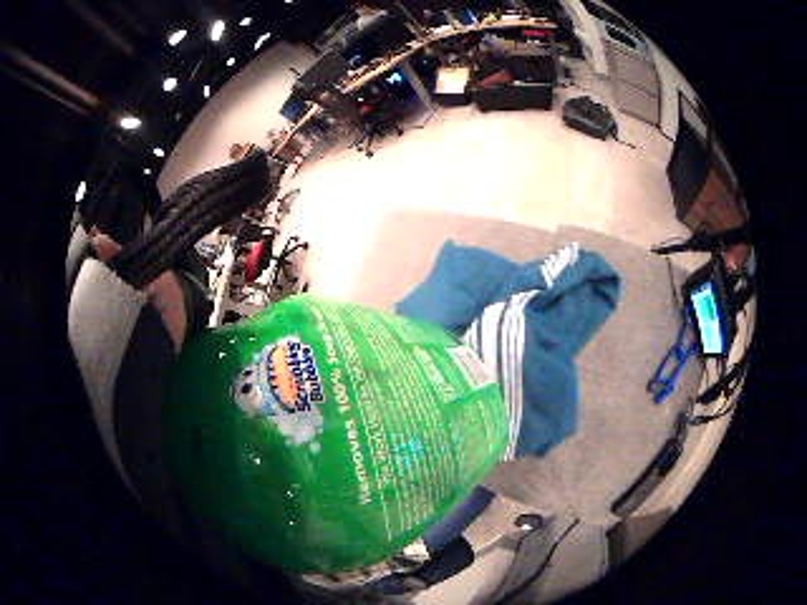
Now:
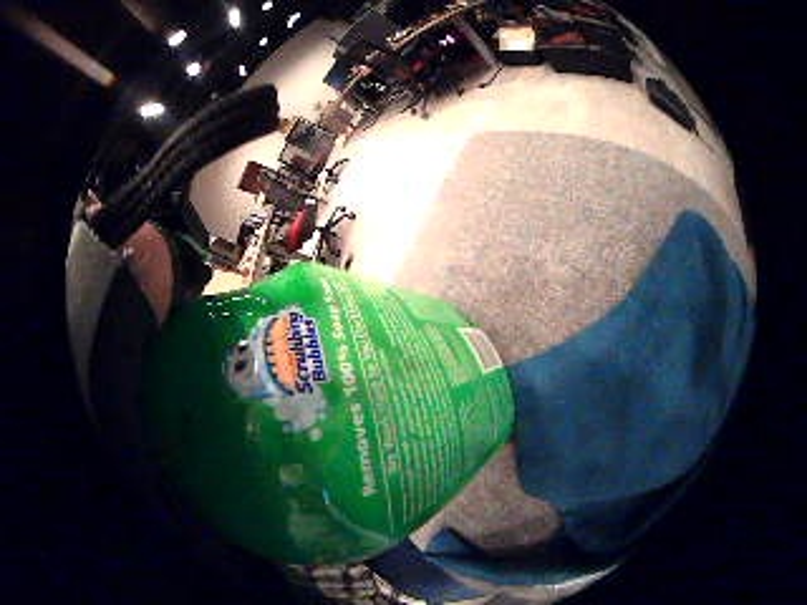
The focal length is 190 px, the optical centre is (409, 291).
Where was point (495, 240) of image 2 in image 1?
[391, 260]
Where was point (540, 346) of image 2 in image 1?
[406, 294]
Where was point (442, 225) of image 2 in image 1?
[371, 255]
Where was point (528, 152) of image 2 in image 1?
[407, 218]
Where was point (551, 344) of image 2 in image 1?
[409, 292]
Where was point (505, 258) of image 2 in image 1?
[394, 266]
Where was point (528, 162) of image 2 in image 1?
[406, 224]
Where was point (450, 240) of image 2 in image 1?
[374, 262]
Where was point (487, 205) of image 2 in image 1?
[389, 245]
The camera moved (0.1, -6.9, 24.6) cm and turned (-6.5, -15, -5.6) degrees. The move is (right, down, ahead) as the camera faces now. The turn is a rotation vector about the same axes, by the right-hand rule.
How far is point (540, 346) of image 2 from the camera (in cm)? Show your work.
Same point in image 1: (406, 294)
Lens distortion: too large to triangulate
Estimated depth ≈ 11.1 cm
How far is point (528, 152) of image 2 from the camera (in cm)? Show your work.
Same point in image 1: (407, 218)
Lens distortion: too large to triangulate
Estimated depth ≈ 14.5 cm
